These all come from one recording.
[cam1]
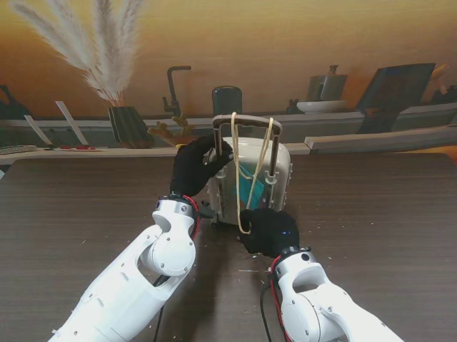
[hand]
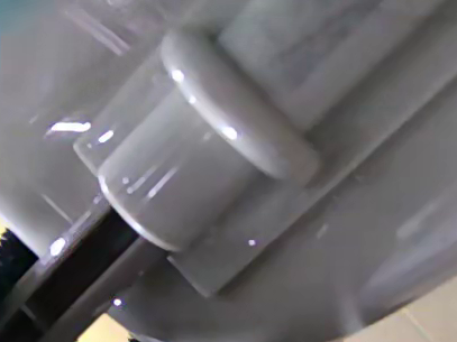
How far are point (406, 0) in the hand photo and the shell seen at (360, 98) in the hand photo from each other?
1.1 centimeters
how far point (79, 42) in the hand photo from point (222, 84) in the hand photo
2.1 centimeters
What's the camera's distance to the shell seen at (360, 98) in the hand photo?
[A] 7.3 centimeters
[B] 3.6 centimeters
A
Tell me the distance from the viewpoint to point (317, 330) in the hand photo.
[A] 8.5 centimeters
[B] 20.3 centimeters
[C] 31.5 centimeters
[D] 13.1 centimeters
A
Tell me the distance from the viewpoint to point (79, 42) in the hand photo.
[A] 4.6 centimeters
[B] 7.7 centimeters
B
